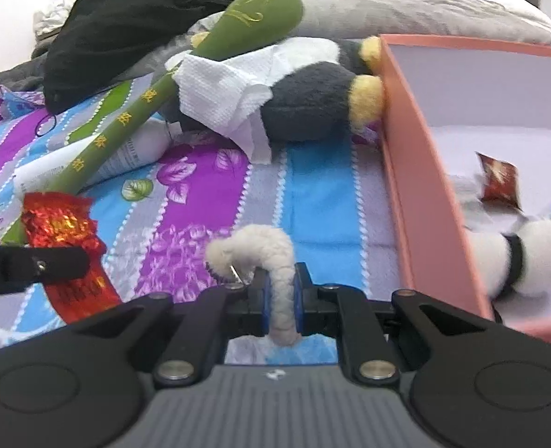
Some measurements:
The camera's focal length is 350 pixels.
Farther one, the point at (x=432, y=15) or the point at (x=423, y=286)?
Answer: the point at (x=432, y=15)
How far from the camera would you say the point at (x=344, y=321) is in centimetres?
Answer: 7.9 cm
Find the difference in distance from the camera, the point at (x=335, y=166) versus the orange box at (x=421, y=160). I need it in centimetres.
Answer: 16.5 cm
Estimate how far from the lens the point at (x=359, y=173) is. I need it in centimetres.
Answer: 34.1 cm
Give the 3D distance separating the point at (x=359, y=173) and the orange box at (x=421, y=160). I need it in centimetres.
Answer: 15.2 cm
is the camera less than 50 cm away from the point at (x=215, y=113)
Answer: yes
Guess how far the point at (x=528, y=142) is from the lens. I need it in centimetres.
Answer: 34.0 cm
